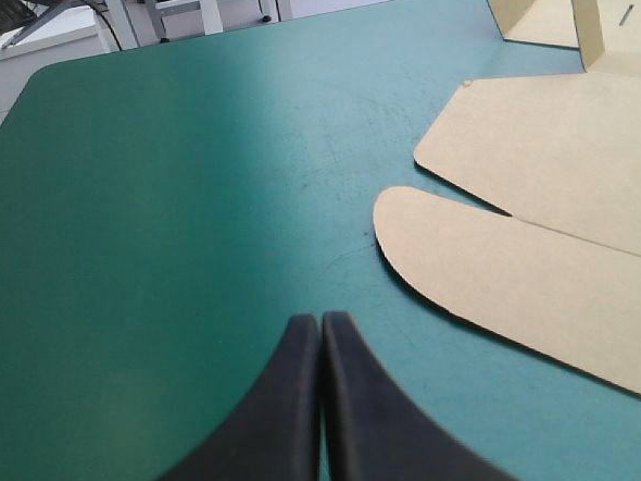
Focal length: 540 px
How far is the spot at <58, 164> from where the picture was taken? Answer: 0.495 m
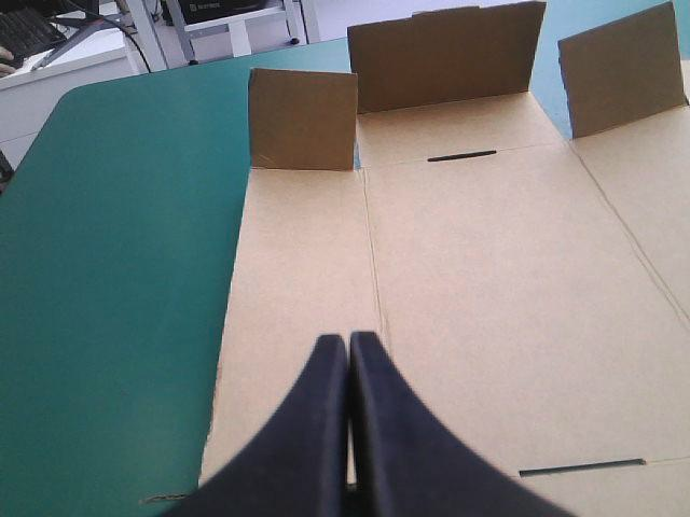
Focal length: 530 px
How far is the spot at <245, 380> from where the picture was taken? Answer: 0.315 m
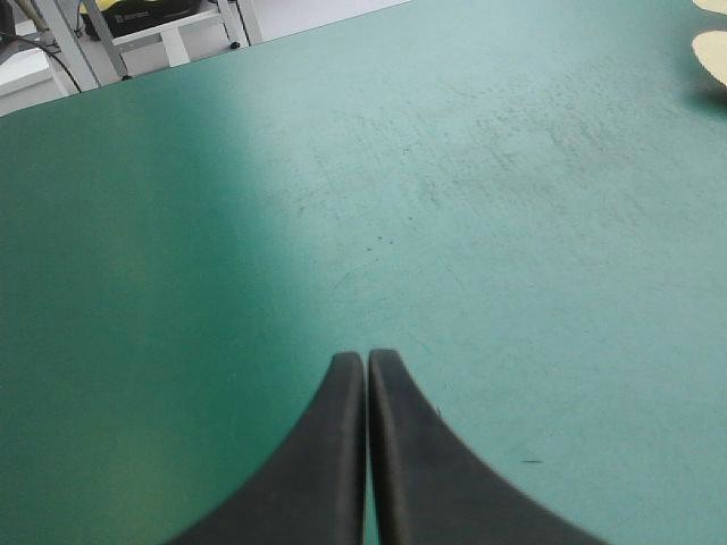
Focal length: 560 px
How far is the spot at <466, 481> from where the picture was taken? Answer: 0.070 m
